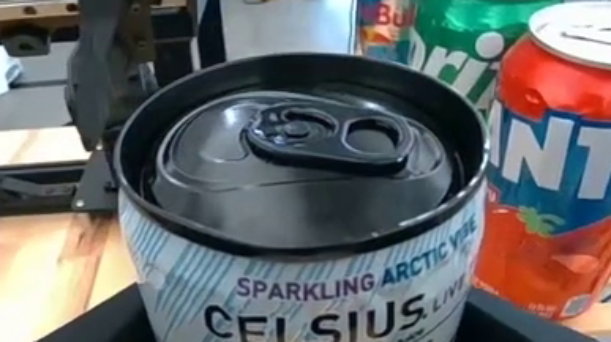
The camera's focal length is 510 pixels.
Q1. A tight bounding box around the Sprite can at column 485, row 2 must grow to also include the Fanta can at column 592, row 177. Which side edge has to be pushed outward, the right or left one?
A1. Right.

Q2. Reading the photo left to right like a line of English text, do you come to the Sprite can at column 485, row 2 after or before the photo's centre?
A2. After.

